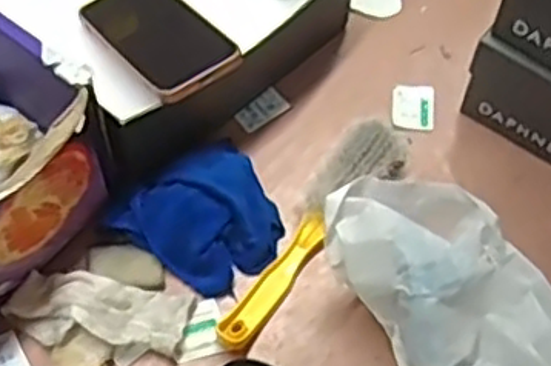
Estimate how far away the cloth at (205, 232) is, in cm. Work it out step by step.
Edge pixels: (115, 235), (242, 153)
True size parallel to the image plane ≈ 12.1 cm
Size in the image = sqrt((242 - 115)^2 + (235 - 153)^2) = 151 px
Focal length ≈ 870 px
Depth = focal length * true size / size in the image = 870 * 12.1 / 151 = 69.7 cm
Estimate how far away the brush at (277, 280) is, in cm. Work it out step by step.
Edge pixels: (394, 130), (216, 333)
True size parallel to the image plane ≈ 21.3 cm
Size in the image = sqrt((394 - 216)^2 + (333 - 130)^2) = 270 px
Depth = focal length * true size / size in the image = 870 * 21.3 / 270 = 68.6 cm
